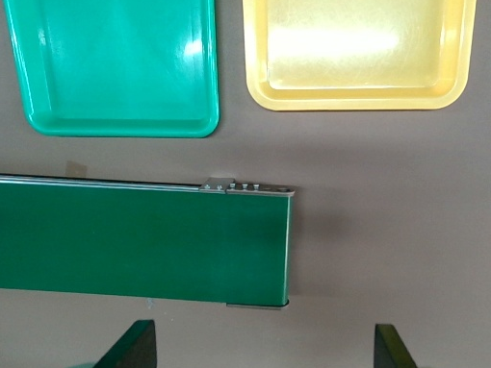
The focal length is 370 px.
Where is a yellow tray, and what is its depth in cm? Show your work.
Position in the image: (362, 36)
Opposite edges: (245, 37), (472, 37)
Apparent size = 472 - 245 = 227 px
Actual size ≈ 26.6 cm
Distance = focal length · actual size / apparent size = 370 · 26.6 / 227 = 43.4 cm
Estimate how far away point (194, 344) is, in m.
0.595
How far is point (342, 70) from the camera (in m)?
0.467
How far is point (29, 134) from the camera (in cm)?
51.0
